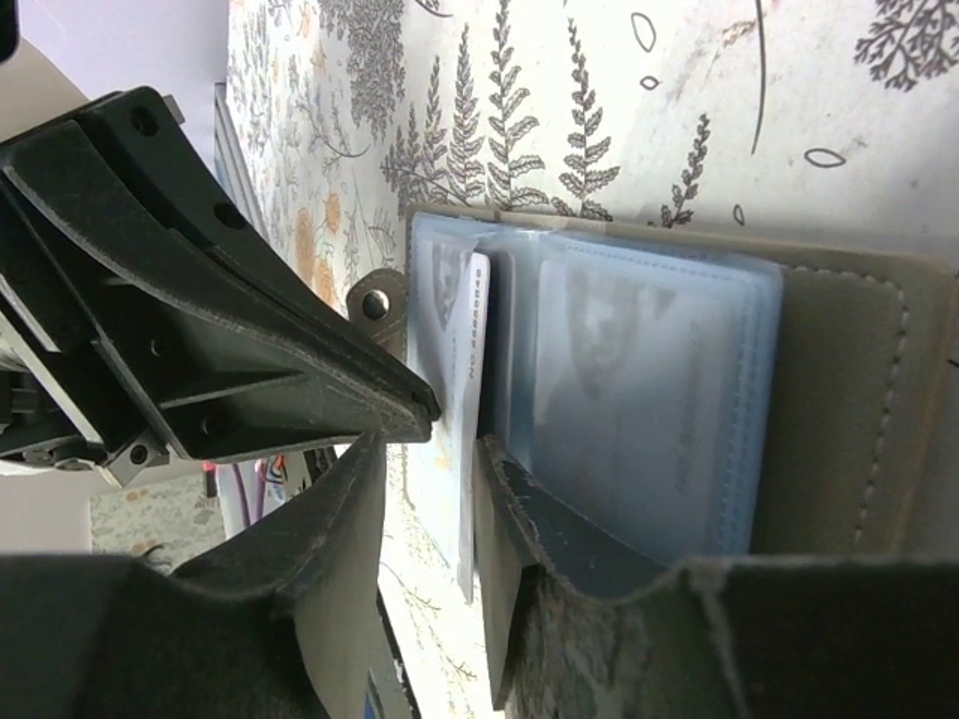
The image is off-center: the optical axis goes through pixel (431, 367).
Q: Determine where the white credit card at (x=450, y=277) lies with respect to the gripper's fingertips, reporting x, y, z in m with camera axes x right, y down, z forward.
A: 0.006, -0.041, 0.016
